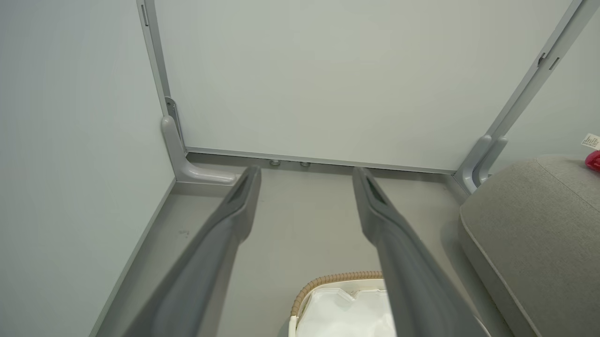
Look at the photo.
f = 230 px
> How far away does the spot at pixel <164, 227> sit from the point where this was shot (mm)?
569 mm
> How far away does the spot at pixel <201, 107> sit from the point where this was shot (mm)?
619 mm
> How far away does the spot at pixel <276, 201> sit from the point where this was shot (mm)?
688 mm
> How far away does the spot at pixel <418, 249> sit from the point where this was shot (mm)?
63 mm
